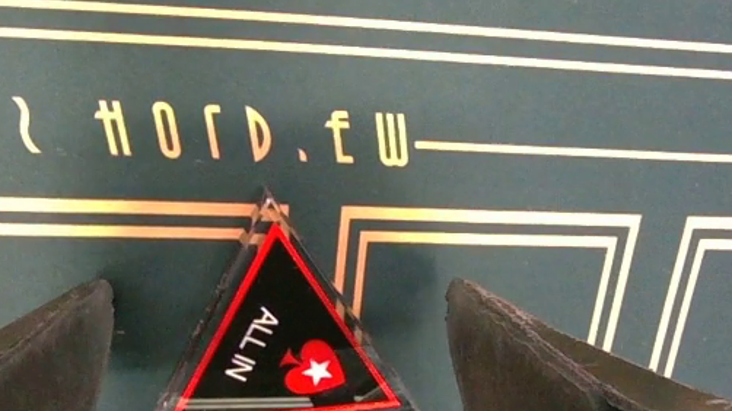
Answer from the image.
- depth of the black red-edged triangle marker @ (280, 370)
- 6.1 in
